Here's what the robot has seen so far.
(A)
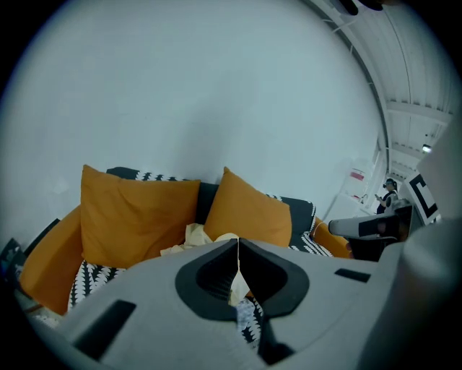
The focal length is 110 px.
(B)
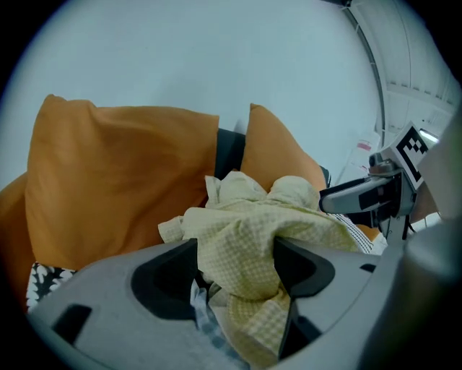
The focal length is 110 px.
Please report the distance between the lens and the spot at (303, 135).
~0.576 meters
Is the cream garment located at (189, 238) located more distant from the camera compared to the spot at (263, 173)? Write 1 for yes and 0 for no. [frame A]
0
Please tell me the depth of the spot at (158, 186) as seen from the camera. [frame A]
~0.383 meters
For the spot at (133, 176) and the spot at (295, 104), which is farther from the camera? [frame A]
the spot at (295, 104)
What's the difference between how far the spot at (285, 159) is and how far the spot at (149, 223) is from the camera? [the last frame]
~0.110 meters
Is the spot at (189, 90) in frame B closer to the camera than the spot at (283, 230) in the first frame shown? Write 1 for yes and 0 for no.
1
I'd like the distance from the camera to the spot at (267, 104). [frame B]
~0.426 meters
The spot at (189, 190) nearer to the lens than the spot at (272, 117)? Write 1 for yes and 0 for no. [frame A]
1
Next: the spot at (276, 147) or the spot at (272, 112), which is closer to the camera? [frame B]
the spot at (276, 147)
